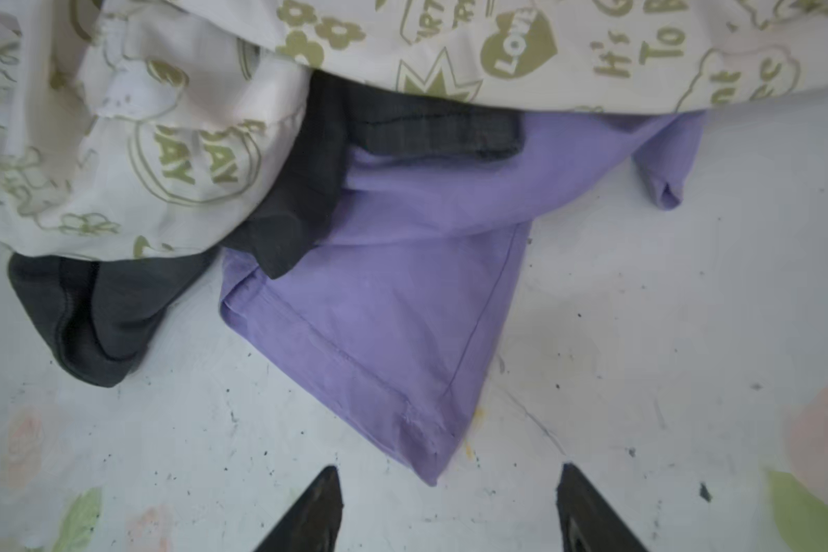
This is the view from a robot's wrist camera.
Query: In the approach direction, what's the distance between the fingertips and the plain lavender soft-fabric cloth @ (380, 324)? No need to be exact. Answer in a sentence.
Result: Depth-wise, along the approach, the plain lavender soft-fabric cloth @ (380, 324) lies in front of the fingers by 9 cm.
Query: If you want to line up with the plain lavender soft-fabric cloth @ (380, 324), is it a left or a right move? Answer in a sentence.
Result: In the photo, the plain lavender soft-fabric cloth @ (380, 324) is found to the left of the gripper.
